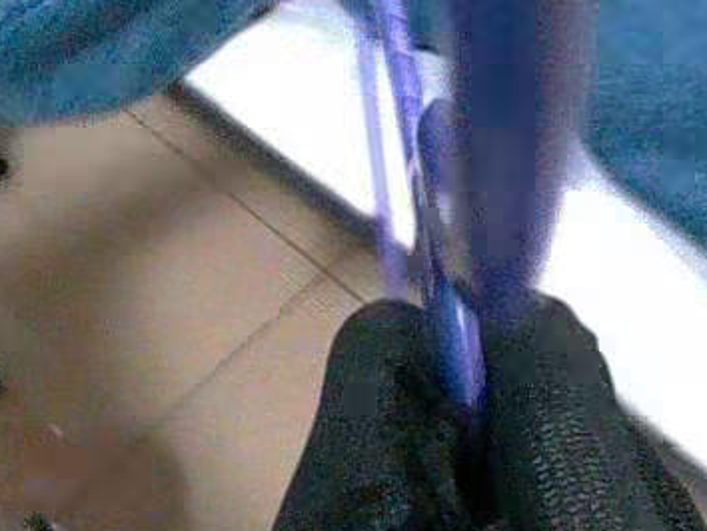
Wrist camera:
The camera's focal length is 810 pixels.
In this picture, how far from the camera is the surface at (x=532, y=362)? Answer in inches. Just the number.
2.8

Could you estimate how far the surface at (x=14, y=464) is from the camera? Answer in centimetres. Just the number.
92.1

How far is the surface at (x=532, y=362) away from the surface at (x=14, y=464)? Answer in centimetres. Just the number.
96.1

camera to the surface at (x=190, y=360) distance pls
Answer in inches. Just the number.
37.8

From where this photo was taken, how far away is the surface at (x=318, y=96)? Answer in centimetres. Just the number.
22.4

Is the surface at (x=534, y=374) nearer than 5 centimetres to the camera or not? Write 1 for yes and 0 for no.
0

